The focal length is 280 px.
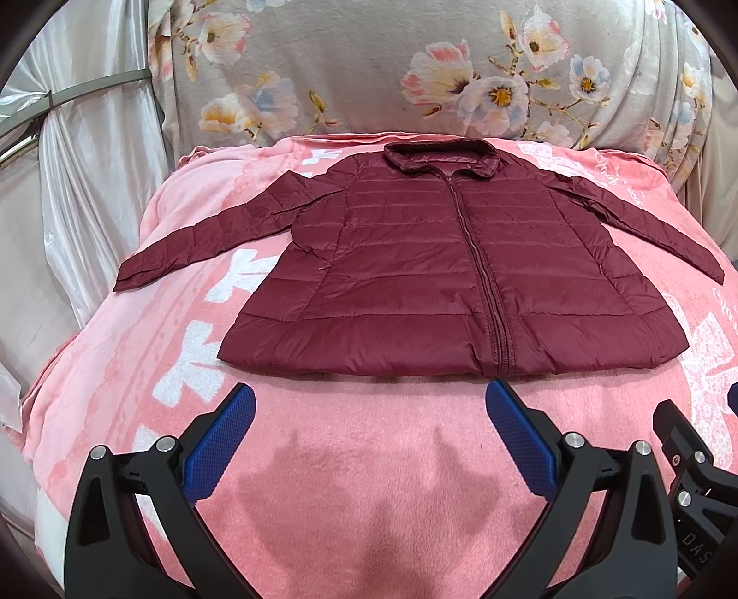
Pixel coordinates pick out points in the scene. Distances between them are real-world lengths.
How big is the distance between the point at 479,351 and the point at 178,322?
34.8 cm

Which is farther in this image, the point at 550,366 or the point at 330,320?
the point at 330,320

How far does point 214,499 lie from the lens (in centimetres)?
15.6

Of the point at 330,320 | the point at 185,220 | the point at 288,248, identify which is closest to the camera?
the point at 330,320

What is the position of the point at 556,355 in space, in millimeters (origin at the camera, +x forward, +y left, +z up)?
(187, -149, -46)

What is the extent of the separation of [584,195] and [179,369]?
2.214ft

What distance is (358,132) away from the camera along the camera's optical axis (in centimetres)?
66.8

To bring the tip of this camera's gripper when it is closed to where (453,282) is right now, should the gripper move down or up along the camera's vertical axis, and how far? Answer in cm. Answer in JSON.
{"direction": "up", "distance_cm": 5.1}

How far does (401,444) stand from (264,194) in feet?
1.719

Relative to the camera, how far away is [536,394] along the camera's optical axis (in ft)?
0.636

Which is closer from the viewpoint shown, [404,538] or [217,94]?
[404,538]

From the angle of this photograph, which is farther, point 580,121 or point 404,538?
point 580,121

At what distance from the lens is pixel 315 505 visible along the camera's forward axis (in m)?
0.157

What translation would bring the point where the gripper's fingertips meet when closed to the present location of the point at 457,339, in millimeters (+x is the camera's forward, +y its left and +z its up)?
(78, -68, 3)

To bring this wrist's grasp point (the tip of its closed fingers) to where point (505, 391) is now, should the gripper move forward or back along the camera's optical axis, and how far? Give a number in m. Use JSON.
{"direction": "back", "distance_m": 0.035}

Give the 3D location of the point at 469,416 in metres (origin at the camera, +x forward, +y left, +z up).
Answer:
(0.194, -0.078, -0.090)

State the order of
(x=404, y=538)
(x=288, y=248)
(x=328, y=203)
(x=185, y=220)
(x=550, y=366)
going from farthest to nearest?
(x=185, y=220)
(x=328, y=203)
(x=288, y=248)
(x=550, y=366)
(x=404, y=538)

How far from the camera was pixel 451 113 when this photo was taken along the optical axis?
23.28 inches

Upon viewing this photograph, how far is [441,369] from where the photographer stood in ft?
0.661

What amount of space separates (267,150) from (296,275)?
527mm

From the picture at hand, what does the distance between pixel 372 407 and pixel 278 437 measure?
0.080 m

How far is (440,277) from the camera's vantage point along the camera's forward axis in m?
0.275

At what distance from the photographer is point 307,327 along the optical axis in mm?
249

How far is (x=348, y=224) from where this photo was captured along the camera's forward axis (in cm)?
40.4

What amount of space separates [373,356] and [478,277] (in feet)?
0.453

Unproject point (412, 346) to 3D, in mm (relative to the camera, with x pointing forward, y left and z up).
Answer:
(211, -33, -36)

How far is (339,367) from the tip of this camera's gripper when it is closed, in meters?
0.087
